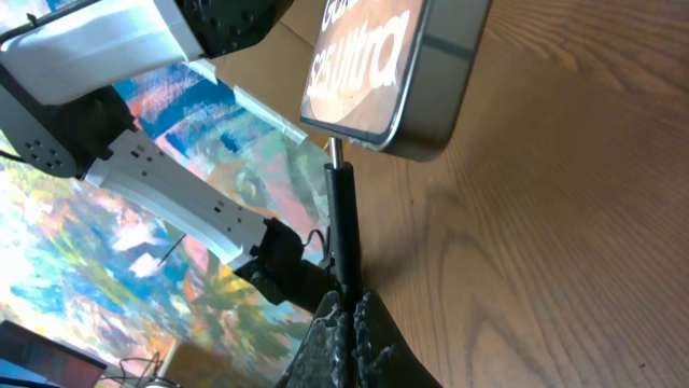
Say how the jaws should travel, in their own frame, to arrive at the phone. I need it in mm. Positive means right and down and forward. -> (7, -61, -28)
